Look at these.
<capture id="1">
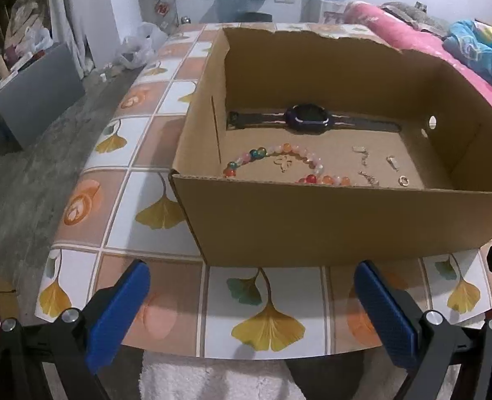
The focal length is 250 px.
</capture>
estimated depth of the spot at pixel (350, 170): 258 millimeters
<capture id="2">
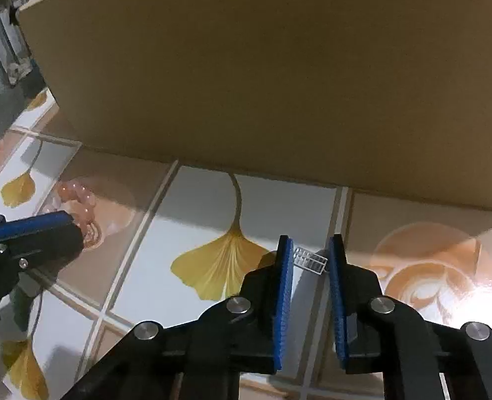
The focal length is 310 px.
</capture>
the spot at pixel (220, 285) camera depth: 139 millimeters
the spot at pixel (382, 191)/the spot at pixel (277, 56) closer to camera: the spot at pixel (277, 56)
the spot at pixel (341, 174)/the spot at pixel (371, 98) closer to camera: the spot at pixel (371, 98)
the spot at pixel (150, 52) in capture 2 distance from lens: 120 millimeters
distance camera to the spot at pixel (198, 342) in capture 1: 165 millimeters
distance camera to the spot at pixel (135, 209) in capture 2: 171 millimeters
